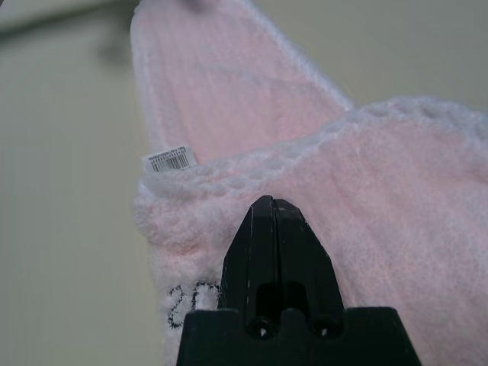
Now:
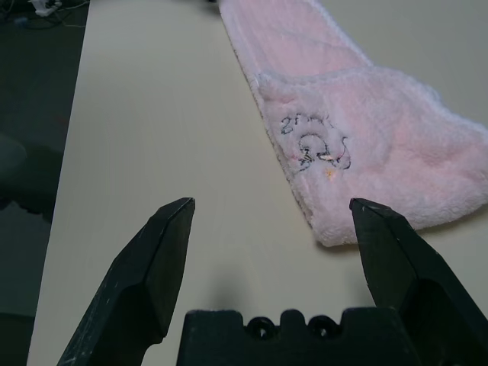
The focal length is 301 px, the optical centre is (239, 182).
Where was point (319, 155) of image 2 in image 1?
hidden
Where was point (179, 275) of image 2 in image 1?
on the gripper
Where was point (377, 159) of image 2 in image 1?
hidden
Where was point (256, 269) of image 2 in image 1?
out of view
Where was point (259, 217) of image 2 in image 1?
out of view
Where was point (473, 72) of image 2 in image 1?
out of view
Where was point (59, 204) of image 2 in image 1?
out of view
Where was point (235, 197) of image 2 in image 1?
out of view
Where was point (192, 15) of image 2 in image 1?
[91, 58]
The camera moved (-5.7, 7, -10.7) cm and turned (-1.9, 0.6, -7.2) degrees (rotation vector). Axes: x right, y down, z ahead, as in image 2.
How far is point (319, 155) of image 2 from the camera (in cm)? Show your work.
Match in image 1: hidden, so can't triangulate
Depth ~ 19.6 cm
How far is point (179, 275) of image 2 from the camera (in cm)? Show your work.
Match in image 1: it moves with the camera, so can't triangulate
Depth ~ 10.6 cm
